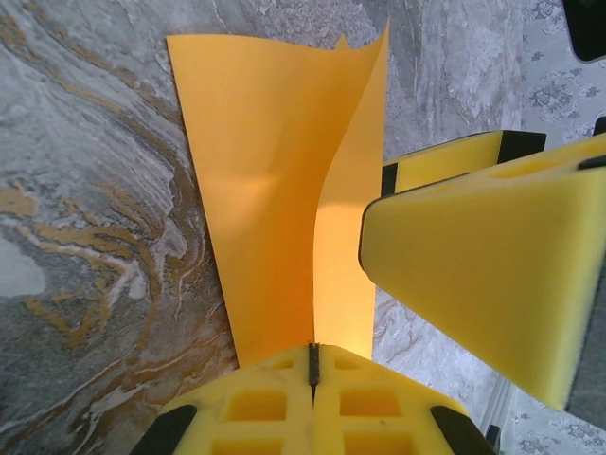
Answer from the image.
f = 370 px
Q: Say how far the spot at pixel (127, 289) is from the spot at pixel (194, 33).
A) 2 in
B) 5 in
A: A
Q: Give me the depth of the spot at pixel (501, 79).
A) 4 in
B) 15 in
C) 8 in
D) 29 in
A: B
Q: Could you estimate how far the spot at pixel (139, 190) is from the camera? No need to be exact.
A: 3 in
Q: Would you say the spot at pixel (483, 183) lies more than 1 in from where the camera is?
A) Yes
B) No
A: A
